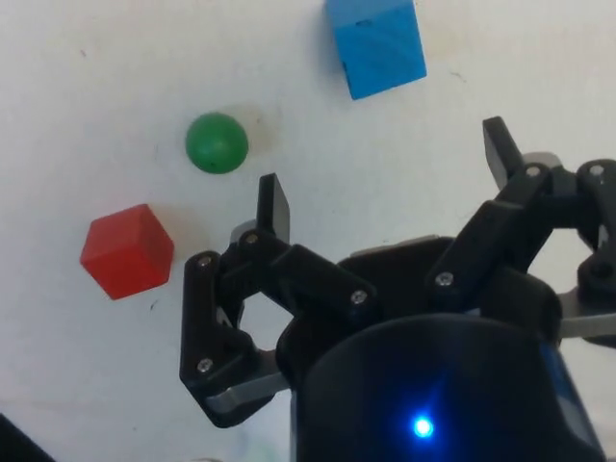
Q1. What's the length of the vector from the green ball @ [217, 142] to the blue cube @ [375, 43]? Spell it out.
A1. Thirteen centimetres

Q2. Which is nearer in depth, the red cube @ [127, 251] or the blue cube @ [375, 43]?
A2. The blue cube

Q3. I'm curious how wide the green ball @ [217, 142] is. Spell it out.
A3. Four centimetres

